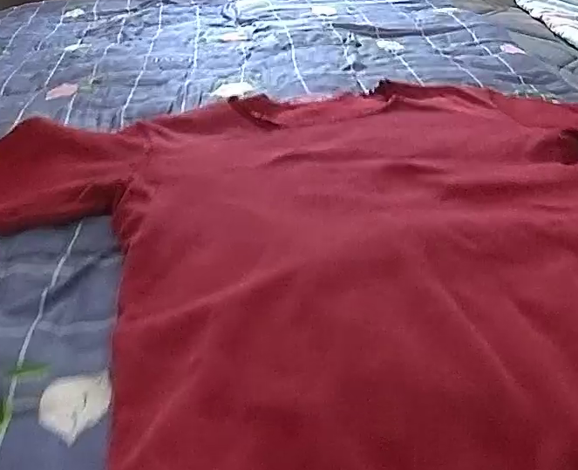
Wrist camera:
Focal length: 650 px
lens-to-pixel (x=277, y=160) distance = 54.4 centimetres
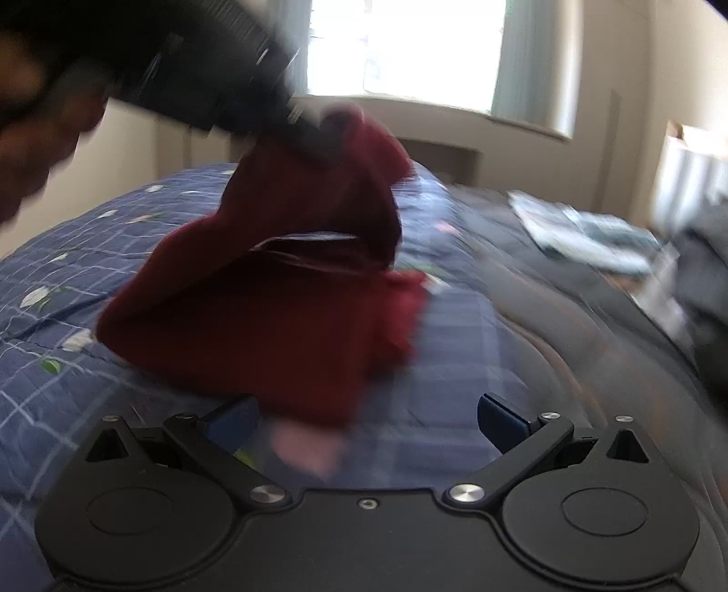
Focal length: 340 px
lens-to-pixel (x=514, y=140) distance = 147.9 centimetres
